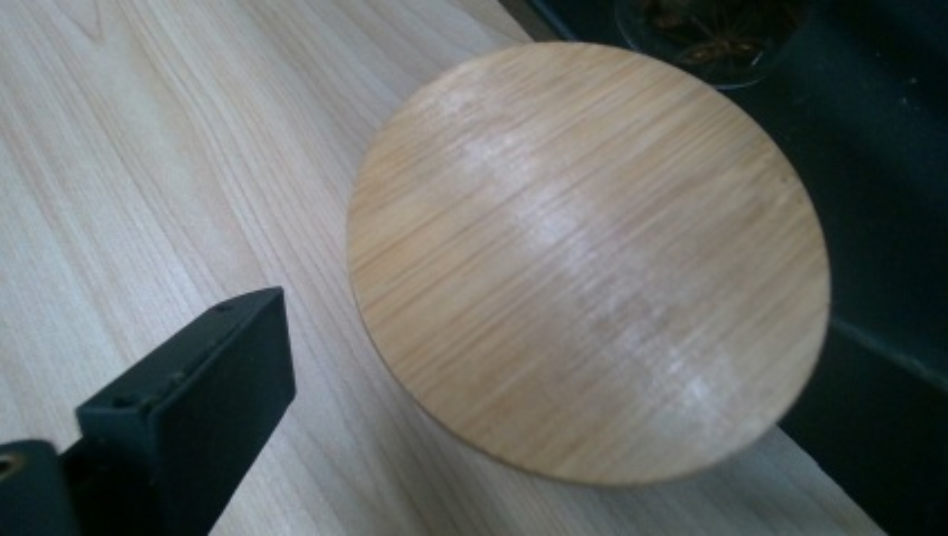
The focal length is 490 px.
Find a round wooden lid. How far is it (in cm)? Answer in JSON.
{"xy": [591, 273], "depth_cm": 6.4}
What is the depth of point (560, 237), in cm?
6.6
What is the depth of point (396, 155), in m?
0.070
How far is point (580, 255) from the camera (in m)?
0.065
